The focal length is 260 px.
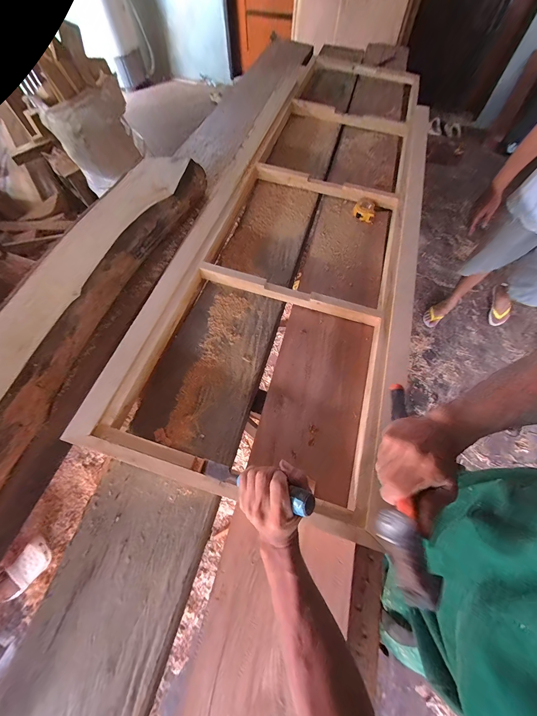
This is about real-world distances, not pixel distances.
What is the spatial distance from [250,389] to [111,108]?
1.62 m

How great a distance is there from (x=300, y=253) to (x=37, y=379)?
686 millimetres

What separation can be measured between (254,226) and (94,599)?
0.89 meters

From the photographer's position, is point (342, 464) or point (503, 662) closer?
point (503, 662)

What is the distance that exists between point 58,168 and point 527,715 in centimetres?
244.0

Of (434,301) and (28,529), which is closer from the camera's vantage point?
(28,529)

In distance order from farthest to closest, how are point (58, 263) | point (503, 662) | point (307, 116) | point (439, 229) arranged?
point (439, 229) → point (307, 116) → point (58, 263) → point (503, 662)

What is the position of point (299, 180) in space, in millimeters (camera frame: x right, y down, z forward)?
(98, -567, 832)

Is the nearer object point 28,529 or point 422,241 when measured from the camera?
point 28,529

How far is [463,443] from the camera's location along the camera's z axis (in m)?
0.32

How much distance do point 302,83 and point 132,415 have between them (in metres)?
1.45

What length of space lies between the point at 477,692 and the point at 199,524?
0.38m

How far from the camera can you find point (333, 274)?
0.71 m

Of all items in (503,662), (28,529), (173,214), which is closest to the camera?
(503,662)

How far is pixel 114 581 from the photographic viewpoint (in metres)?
0.42

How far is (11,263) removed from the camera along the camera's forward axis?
1320mm

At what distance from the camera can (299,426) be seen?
0.54 meters

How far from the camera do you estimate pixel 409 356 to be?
1.46 m

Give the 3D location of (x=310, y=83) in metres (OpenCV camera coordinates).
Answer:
(0.183, -1.200, 1.139)

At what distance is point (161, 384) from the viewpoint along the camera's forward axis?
0.61 m

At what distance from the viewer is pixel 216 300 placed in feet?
2.20

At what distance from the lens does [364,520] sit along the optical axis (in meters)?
0.43

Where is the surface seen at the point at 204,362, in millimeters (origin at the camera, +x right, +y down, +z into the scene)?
(-147, 10, 596)
